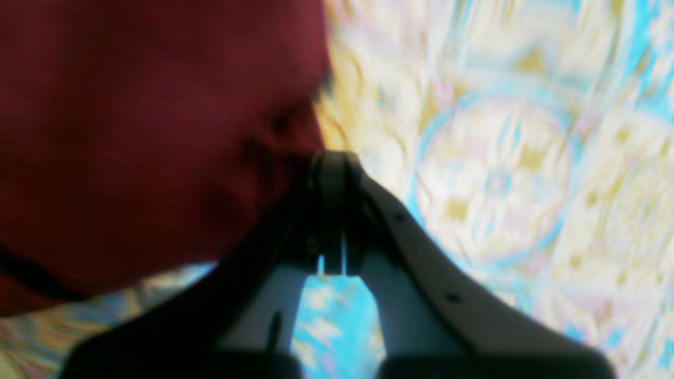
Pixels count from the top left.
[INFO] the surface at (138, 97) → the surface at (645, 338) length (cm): 28.7
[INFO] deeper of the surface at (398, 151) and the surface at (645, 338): surface at (645, 338)
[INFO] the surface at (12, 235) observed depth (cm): 11.5
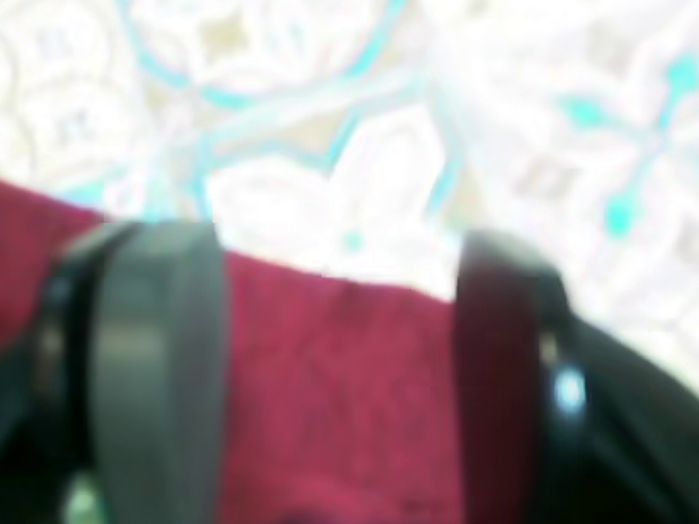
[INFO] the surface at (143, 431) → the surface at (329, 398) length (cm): 14.8
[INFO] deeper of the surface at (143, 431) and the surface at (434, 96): surface at (434, 96)
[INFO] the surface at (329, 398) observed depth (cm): 23.4
